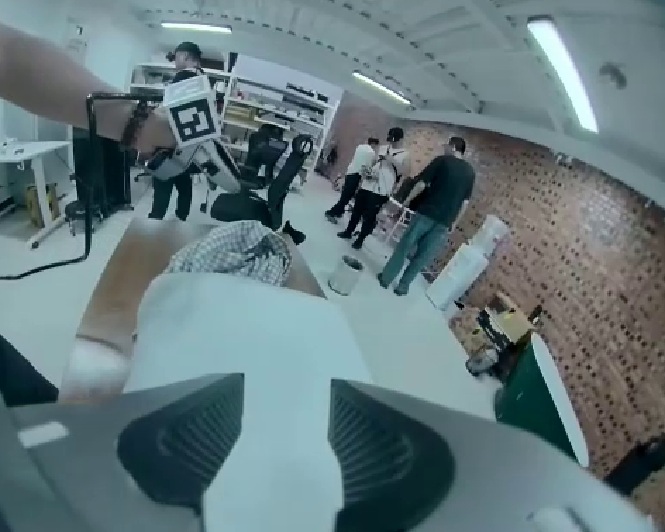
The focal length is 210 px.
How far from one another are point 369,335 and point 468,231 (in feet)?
8.12

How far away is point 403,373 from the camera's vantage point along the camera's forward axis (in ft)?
5.22

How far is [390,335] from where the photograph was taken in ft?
6.31

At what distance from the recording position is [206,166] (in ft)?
0.99

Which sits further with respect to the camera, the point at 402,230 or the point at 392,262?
the point at 402,230

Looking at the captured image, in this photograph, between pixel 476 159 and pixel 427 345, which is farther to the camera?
pixel 476 159

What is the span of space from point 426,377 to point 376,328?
0.60 m

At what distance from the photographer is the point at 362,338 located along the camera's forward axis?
1.72 meters

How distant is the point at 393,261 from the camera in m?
2.56

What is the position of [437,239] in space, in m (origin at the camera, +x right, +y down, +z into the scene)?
(1.183, -0.292, 2.362)

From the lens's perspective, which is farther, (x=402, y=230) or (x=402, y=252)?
(x=402, y=230)

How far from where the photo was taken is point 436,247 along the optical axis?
240.6cm

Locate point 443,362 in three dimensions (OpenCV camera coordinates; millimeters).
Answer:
(1109, 920, 1939)

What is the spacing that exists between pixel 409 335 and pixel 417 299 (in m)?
0.87

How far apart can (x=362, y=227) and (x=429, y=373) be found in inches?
85.06

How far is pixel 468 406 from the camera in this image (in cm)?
158.9

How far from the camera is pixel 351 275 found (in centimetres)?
203.3
